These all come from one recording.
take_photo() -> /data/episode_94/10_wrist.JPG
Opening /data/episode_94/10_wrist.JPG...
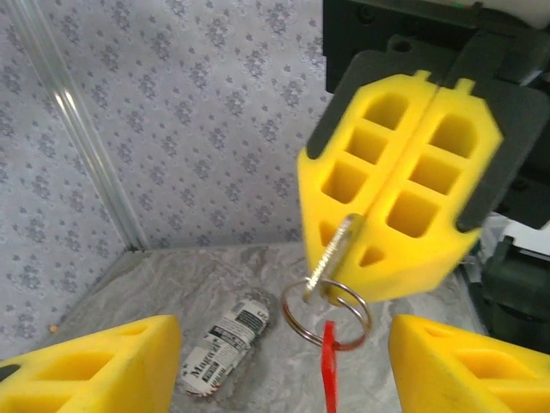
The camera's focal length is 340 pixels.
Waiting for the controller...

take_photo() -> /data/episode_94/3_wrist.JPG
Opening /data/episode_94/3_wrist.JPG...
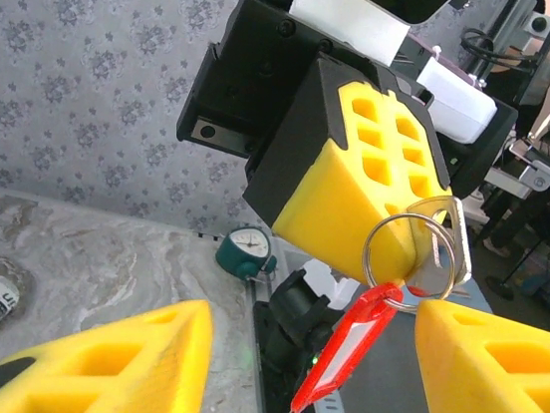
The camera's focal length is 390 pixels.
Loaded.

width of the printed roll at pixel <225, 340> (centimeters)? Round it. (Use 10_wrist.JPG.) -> 6cm
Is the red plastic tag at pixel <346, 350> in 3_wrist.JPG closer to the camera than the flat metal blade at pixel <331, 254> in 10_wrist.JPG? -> no
